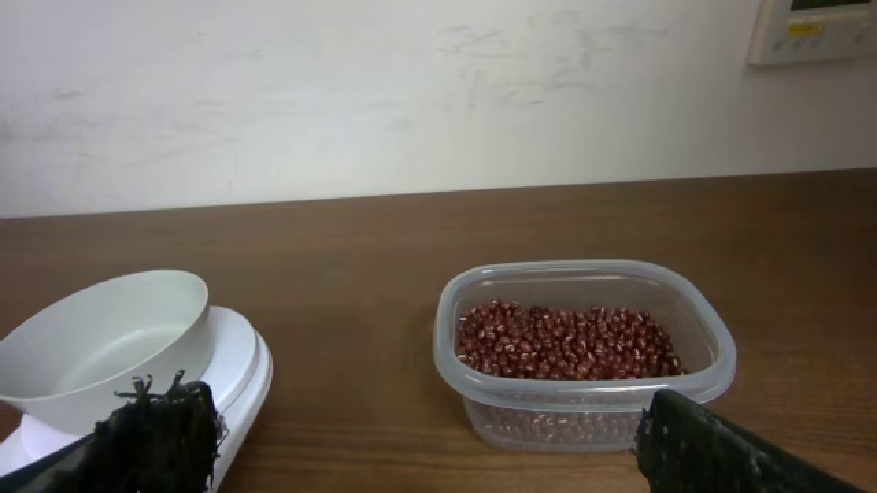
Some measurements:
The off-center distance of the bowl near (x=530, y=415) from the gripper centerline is 5.1 cm right.
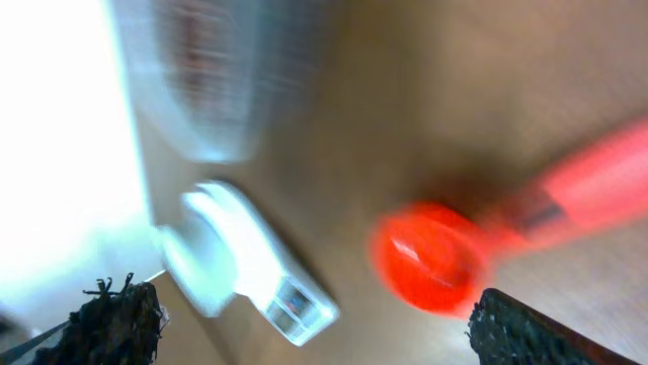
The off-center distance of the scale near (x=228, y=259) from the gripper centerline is 10.0 cm left.
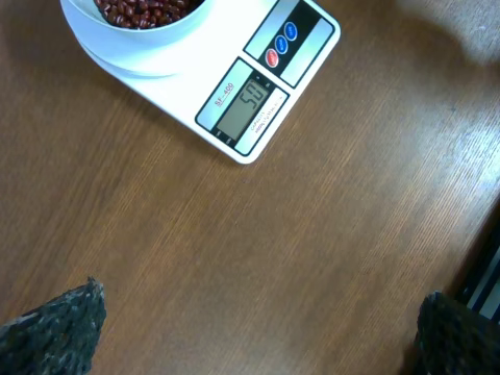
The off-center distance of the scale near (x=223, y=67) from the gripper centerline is 3.7 cm left.
